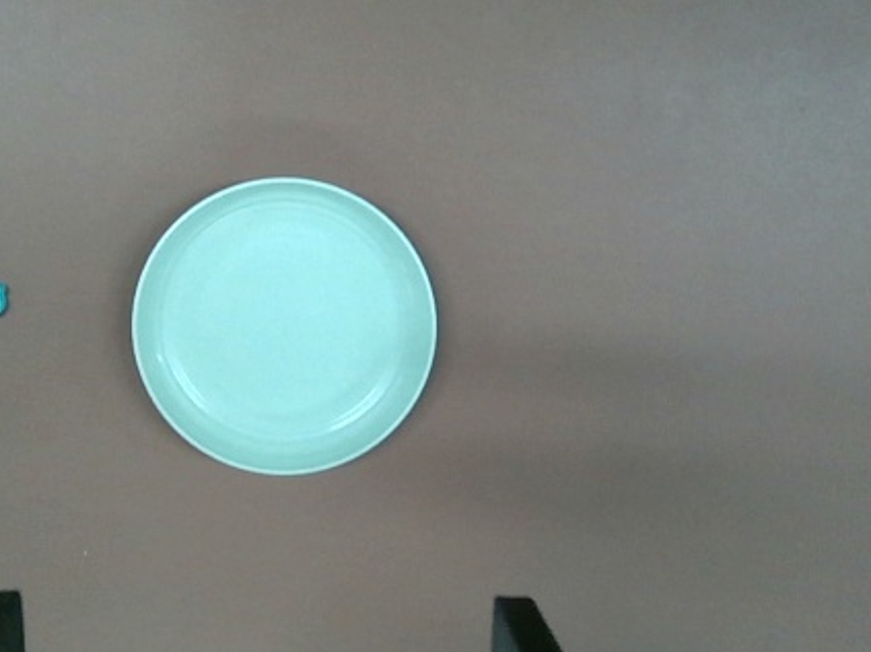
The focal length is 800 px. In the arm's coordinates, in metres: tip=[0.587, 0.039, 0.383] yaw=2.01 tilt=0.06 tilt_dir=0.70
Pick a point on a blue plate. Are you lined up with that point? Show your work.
Blue plate: pixel (283, 326)
Spot straight below the gripper: (287, 313)
Gap right in the image ≈ -0.003 m
Gap up in the image ≈ -0.007 m
Image right, in the arm's axes = (cos(yaw), sin(yaw)) = (cos(2.01), sin(2.01)) = (-0.425, 0.905)
Image up, in the arm's axes = (-sin(yaw), cos(yaw)) = (-0.905, -0.425)
Move = gap right · image right + gap up · image up = -0.003 · (-0.425, 0.905) + (-0.007) · (-0.905, -0.425) = (0.008, 0.000) m
Target = tip + move = (0.587, 0.039) + (0.008, 0.000) = (0.595, 0.039) m
Length of the move = √(0.008² + 0.000²) = 0.008 m
Lined up (within 0.02 m)? 0.008 < 0.02, so yes
